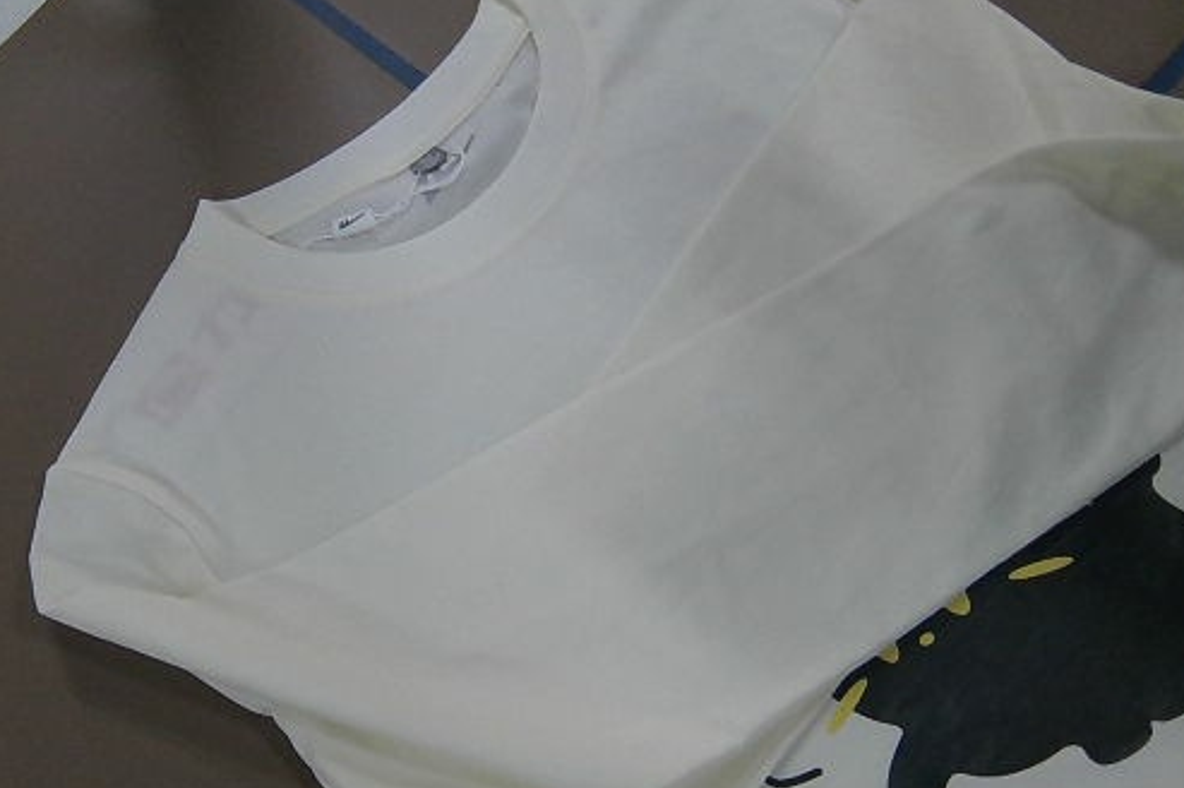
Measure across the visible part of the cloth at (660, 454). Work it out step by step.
Actual span ≈ 29.8 cm
Opposite edges: (336, 155), (875, 652)
Span in the image = √((875 - 336)² + (652 - 155)²) = 733 px
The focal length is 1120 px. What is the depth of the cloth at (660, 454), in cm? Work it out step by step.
Distance from the camera = focal length · actual span / span in the image = 1120 · 29.8 / 733 = 45.5 cm
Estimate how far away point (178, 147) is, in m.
0.49
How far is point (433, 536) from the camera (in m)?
0.42
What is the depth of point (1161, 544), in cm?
38.8
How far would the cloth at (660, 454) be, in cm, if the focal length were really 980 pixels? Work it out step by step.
Distance from the camera = focal length · actual span / span in the image = 980 · 29.8 / 733 = 39.8 cm
